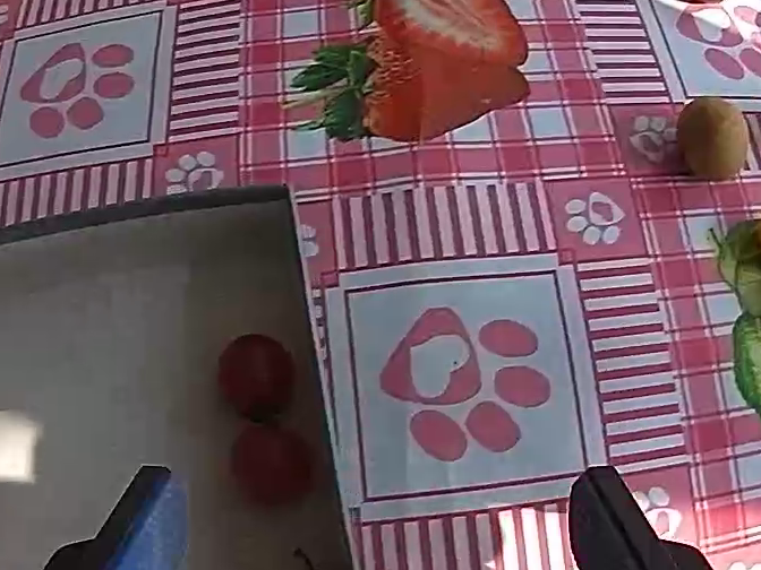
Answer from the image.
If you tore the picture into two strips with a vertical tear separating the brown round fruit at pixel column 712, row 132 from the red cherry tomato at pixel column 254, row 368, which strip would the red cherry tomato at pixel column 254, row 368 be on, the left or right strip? Left.
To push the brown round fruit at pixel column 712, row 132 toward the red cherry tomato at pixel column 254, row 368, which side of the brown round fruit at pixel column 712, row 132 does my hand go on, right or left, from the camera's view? Right.
